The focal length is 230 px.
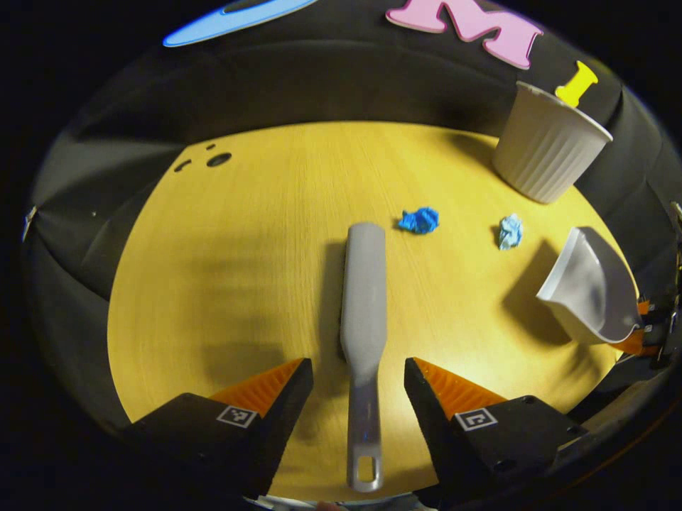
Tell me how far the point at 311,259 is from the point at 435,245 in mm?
150

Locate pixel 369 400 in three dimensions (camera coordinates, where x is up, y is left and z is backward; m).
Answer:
(-0.106, -0.016, -0.117)

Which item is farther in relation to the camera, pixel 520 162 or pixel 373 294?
pixel 520 162

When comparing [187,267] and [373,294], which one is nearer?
[373,294]

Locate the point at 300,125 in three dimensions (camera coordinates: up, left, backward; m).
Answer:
(0.342, 0.100, -0.442)

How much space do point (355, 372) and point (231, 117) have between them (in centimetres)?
56.7

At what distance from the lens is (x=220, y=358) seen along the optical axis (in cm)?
18.4

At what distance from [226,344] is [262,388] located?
0.402 ft

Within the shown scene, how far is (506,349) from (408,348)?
0.392 feet

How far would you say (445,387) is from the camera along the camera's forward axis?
9.2 centimetres

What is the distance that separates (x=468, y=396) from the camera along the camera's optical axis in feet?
0.258

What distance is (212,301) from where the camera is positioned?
0.716 ft

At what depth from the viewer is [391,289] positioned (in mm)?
229

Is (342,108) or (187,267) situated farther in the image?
(342,108)

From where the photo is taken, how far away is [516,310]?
0.208 metres

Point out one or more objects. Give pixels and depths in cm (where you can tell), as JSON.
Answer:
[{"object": "dark blue paper wad", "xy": [419, 220], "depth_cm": 25.5}, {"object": "wooden table", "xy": [213, 284], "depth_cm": 23.0}, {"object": "grey broom", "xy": [362, 298], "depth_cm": 16.9}, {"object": "dustpan", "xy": [590, 291]}]

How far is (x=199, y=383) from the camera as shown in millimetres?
166

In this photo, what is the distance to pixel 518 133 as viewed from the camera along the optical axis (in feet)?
0.852
